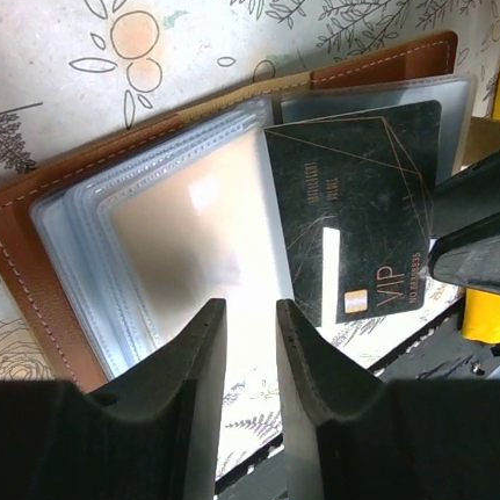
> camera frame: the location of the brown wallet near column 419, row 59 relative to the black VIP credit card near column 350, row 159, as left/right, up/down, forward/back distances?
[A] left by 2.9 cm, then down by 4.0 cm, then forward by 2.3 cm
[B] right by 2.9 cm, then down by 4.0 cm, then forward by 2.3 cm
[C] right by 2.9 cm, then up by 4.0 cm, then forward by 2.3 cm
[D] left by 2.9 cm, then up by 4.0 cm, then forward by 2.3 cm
C
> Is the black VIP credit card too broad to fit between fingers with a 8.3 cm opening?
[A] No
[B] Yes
A
